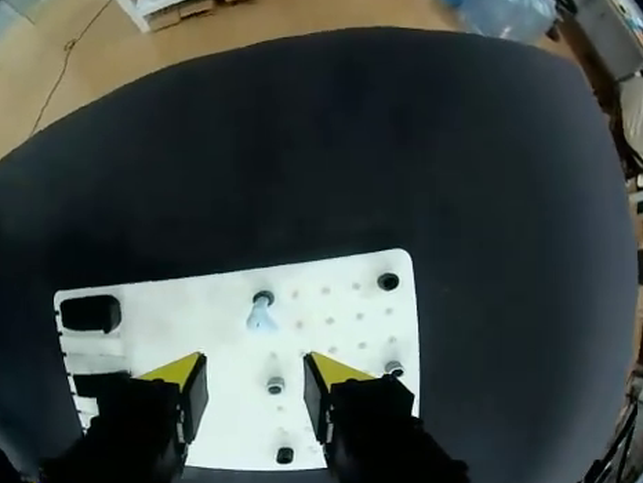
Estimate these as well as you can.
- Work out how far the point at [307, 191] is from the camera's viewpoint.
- 0.197 m
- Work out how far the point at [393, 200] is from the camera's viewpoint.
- 0.199 m
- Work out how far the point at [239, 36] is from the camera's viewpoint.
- 1.033 m
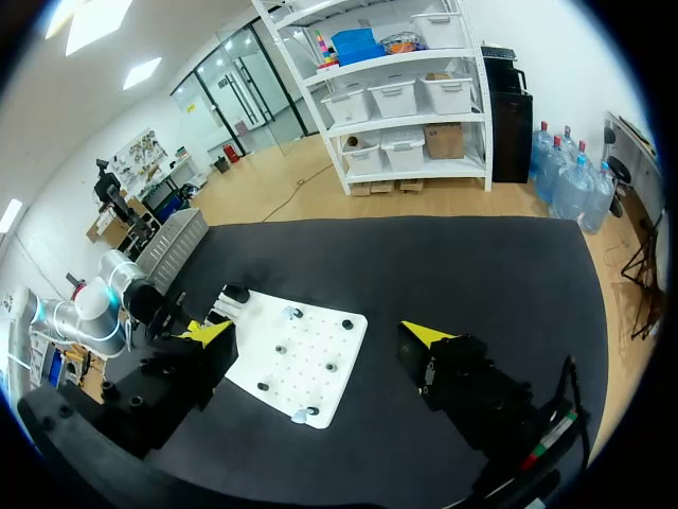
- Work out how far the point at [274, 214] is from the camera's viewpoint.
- 2.069 m
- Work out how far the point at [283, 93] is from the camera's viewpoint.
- 2.870 m
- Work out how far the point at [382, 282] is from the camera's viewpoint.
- 0.312 m
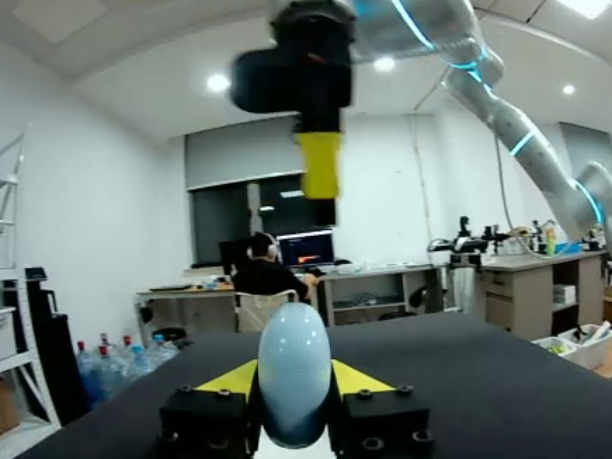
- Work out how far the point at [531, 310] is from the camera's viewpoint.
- 1.346 m
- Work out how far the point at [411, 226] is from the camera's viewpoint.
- 2.789 m
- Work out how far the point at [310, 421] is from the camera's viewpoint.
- 0.077 m
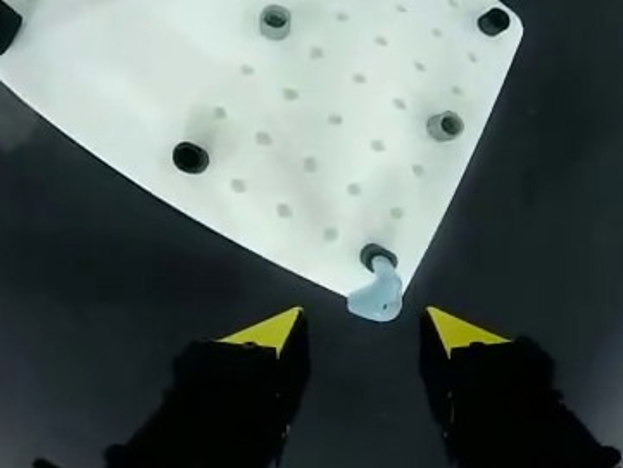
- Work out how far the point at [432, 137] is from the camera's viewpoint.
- 0.142 m
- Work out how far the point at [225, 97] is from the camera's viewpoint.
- 0.130 m
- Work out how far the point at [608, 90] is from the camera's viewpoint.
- 0.158 m
